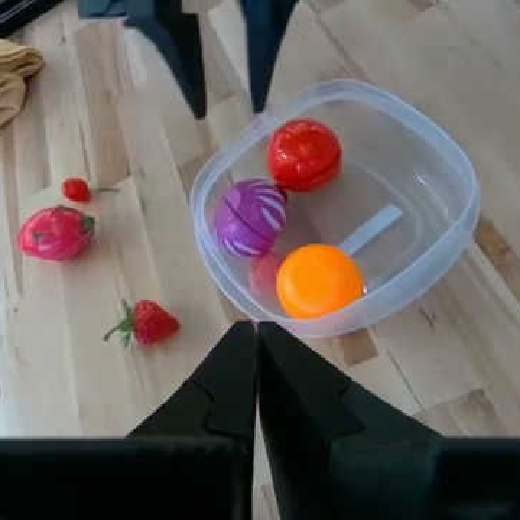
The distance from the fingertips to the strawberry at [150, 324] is 0.241 m.
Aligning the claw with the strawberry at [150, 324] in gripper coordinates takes 0.061 m left and 0.103 m down.
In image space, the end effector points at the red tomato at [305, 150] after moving up.
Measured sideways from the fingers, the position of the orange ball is 0.048 m right.
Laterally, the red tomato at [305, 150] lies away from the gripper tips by 0.047 m right.
